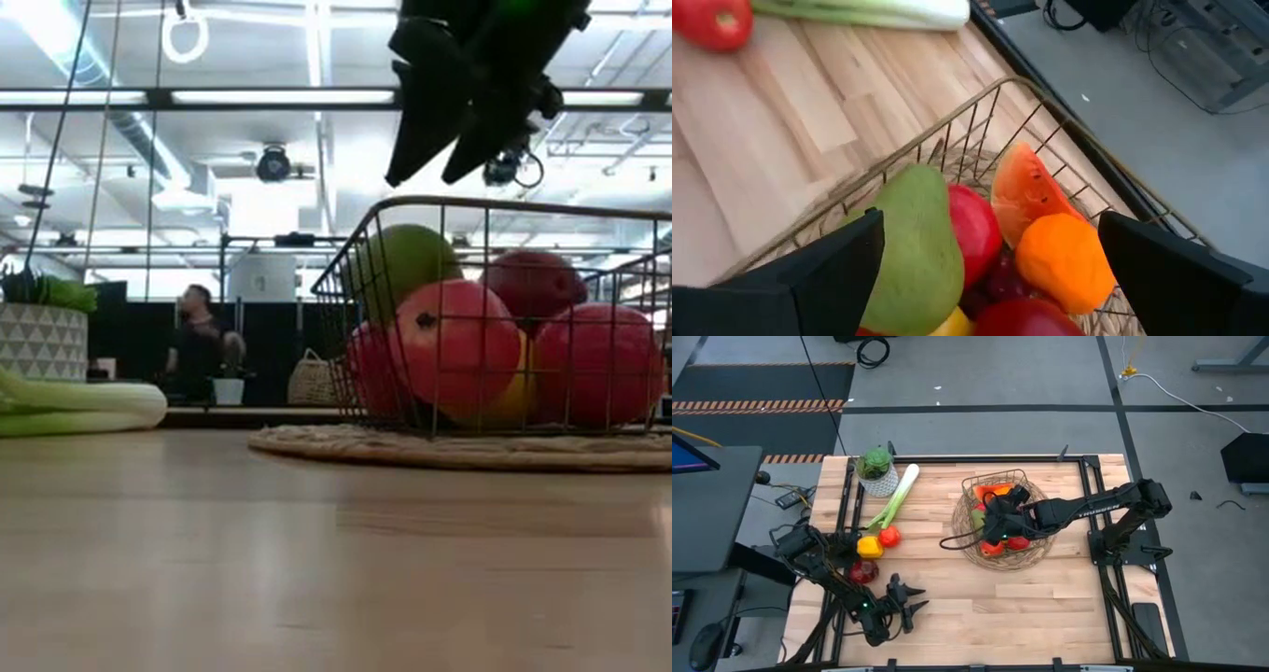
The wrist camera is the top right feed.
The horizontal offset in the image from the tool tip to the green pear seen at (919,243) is 0.035 m left.
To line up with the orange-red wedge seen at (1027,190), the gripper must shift right.
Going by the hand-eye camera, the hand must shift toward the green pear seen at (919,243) down.
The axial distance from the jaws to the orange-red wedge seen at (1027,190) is 0.141 m.
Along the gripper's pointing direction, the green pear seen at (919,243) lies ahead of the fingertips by 0.034 m.
